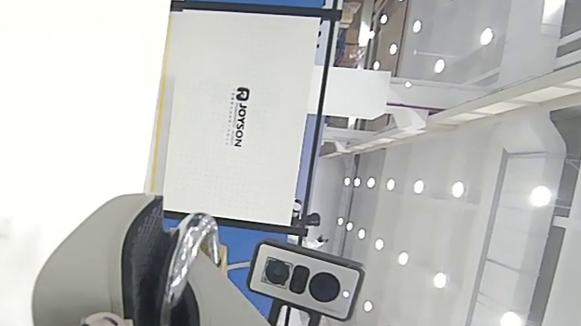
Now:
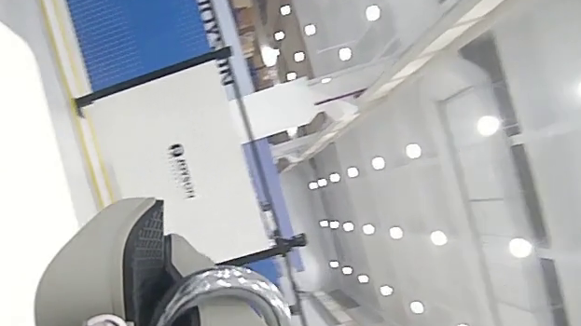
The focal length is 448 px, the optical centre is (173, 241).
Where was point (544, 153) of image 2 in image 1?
[577, 245]
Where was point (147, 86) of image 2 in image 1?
[240, 16]
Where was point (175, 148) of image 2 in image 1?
[242, 91]
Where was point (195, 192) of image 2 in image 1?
[242, 142]
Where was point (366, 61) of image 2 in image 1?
[457, 82]
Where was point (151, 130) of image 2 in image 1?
[226, 63]
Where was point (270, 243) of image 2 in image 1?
[289, 221]
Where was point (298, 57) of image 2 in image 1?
[392, 49]
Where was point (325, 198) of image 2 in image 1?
[352, 198]
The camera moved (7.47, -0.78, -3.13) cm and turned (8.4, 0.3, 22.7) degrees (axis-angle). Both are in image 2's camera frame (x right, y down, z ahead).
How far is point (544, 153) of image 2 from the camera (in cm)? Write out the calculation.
Match in image 1: (577, 245)
Lens distortion: too large to triangulate
Depth by eye ≈ 435.1 cm
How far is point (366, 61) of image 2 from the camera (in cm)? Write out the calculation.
Match in image 1: (457, 82)
Lens distortion: too large to triangulate
Depth by eye ≈ 593.5 cm
